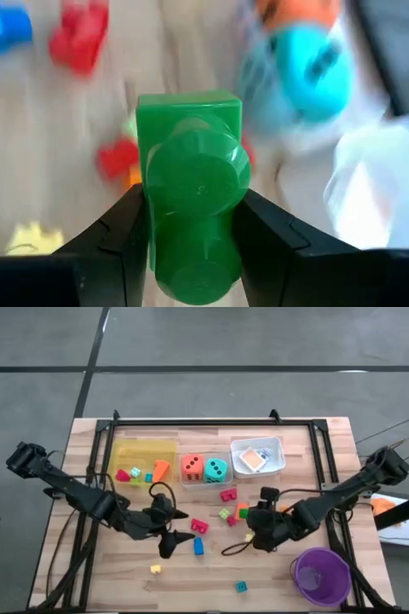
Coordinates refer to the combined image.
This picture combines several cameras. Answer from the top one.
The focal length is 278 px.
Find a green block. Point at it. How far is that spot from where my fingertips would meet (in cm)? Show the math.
Where the fingertips would meet: pixel (194, 198), depth ≈ 10.9 cm
Green block: pixel (192, 184), depth ≈ 7.3 cm
Forward = object depth − fingertip depth = 7.3 − 10.9 = -3.6 cm
Right of the fingertips ≈ -0.4 cm
Down from the fingertips ≈ -1.0 cm
Total distance = √(forward² + right² + down²) = √((-3.6)² + (-0.4)² + (-1.0)²) = 3.8 cm
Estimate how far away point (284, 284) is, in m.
0.063
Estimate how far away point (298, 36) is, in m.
0.248
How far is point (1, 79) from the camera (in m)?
0.229
